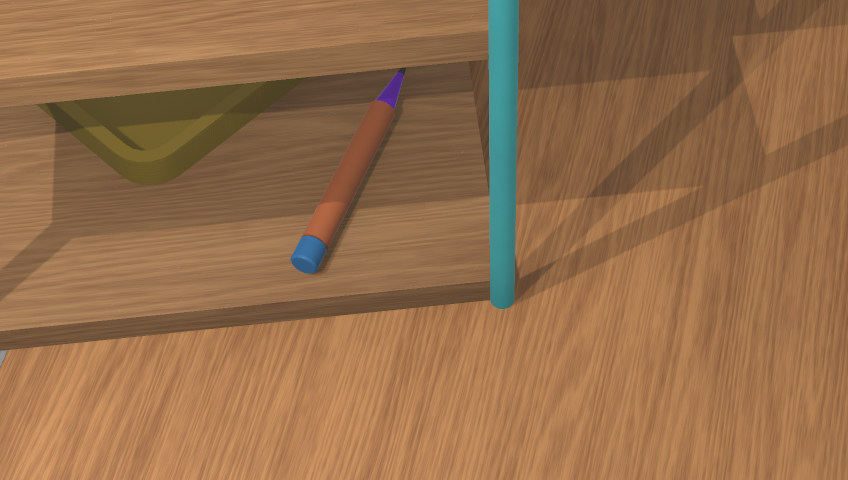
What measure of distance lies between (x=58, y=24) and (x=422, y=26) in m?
0.143

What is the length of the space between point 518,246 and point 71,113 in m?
0.232

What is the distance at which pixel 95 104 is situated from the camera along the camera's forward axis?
85.1cm

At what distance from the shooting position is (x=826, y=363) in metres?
0.768

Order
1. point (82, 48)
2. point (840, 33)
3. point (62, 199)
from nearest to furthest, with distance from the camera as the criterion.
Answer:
point (82, 48)
point (62, 199)
point (840, 33)

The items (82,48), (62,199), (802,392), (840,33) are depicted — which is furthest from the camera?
(840,33)

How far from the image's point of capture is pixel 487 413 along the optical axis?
2.491 ft

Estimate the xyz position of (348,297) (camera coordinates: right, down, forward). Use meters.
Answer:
(-0.036, 0.027, 0.781)

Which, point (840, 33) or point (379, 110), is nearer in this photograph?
point (379, 110)

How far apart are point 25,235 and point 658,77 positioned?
0.335 meters

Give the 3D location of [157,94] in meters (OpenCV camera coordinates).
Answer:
(-0.137, -0.075, 0.853)

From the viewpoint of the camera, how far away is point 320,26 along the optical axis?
647 millimetres

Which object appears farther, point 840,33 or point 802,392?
point 840,33

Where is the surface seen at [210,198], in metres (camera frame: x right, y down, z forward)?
(-0.105, -0.020, 0.816)

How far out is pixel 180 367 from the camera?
780 mm

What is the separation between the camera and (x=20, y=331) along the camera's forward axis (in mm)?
777

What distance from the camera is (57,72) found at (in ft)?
2.092

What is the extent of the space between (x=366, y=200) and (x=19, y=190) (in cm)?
17.3

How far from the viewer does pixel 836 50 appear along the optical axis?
2.888 ft

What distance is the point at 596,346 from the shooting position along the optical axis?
778 mm

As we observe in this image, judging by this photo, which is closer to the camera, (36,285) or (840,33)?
(36,285)

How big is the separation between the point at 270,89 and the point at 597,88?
171 mm
